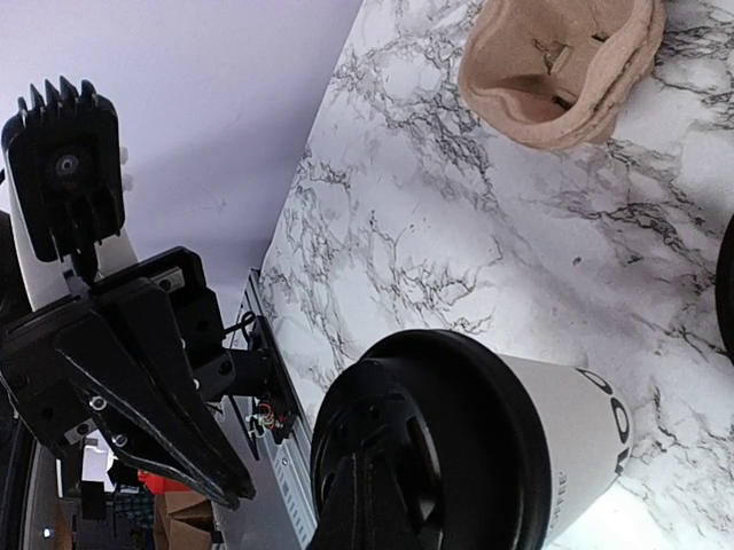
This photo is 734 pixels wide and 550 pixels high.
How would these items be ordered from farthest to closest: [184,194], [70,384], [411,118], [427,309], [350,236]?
1. [184,194]
2. [350,236]
3. [411,118]
4. [427,309]
5. [70,384]

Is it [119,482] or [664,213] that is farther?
[119,482]

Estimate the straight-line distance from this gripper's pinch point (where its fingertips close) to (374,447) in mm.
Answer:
9

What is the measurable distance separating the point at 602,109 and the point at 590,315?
9.6 cm

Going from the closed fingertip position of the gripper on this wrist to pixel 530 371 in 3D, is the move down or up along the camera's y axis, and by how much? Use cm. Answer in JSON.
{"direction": "up", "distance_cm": 2.0}

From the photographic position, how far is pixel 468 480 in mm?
74

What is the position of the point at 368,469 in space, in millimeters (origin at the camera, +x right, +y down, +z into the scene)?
(3, 45, 83)

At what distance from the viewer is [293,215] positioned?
21.07 inches

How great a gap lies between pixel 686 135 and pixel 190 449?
229 millimetres

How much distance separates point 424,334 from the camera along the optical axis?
0.109 metres

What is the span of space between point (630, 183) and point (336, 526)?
7.33 inches

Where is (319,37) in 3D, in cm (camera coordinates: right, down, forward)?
(-5.7, -35.2, 52.2)

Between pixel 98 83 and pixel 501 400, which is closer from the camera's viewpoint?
pixel 501 400

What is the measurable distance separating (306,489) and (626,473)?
13.15 inches

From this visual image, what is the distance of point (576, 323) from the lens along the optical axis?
0.173 meters

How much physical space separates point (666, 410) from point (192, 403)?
0.182 metres

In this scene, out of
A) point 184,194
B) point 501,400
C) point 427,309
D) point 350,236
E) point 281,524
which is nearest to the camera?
point 501,400

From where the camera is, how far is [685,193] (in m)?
0.131

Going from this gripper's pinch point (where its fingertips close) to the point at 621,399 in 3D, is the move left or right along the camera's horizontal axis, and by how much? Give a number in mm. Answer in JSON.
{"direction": "right", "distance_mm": 112}

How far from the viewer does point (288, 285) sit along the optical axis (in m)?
0.508

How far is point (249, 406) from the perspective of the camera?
565 millimetres

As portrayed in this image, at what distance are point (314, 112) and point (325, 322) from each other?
34.6 centimetres

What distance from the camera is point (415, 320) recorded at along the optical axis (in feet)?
0.923

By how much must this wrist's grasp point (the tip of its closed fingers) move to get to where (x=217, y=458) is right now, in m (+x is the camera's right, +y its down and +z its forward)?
(-0.041, 0.001, 0.005)

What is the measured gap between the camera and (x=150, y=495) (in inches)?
101.65

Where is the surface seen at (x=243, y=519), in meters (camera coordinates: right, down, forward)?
(-0.187, 0.408, 0.546)
